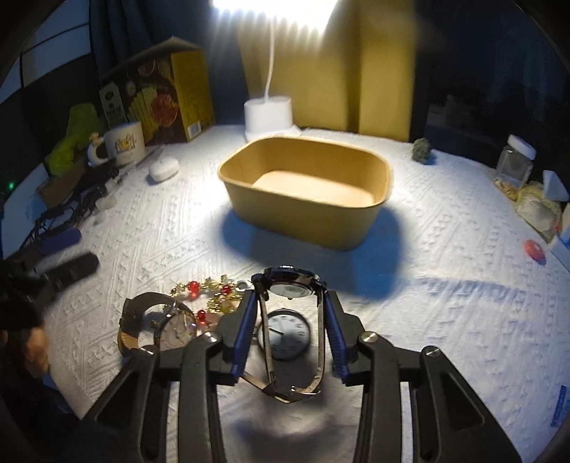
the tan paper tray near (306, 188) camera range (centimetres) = 26
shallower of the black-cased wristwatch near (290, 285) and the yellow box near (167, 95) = black-cased wristwatch
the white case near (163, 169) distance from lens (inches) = 12
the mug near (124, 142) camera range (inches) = 13
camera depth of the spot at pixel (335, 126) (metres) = 0.42
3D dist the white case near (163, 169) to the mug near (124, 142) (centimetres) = 18
